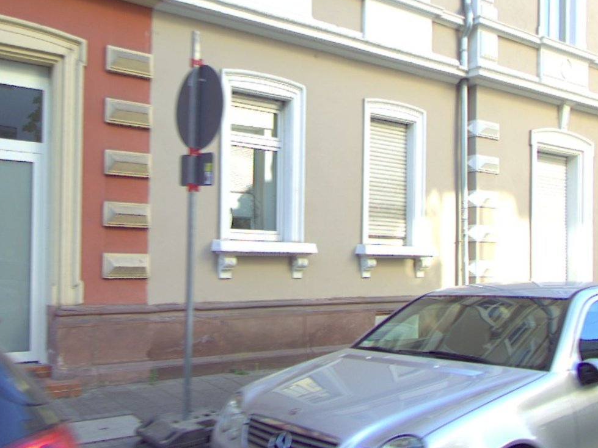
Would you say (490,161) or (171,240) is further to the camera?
(490,161)

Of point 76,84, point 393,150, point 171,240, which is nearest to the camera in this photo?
point 76,84

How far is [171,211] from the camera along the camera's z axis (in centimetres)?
677

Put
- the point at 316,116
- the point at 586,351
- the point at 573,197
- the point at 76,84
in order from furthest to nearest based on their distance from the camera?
the point at 573,197 > the point at 316,116 > the point at 76,84 > the point at 586,351

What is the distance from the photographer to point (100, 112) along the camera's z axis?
6.18 meters

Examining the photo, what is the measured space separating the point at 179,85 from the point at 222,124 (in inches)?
113

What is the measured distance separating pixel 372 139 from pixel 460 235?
6.99 feet

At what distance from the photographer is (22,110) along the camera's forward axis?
792 cm

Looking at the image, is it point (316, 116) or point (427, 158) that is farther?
point (427, 158)

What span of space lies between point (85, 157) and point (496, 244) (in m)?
7.11

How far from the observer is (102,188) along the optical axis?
619 centimetres

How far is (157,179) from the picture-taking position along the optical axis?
21.8ft

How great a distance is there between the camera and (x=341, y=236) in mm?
8535

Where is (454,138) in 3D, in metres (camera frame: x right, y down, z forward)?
(2.40, -1.30, 10.24)

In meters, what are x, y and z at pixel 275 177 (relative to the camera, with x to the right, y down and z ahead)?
(-0.33, -0.59, 8.03)

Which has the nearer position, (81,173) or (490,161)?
(81,173)

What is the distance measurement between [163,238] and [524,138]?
7043 mm

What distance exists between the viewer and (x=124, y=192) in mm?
6350

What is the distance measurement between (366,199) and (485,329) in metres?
4.33

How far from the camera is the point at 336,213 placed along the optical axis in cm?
848

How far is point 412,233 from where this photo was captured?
31.3ft

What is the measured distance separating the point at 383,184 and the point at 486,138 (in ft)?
7.23

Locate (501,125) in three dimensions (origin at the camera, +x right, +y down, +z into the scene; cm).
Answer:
(324, -155, 1071)
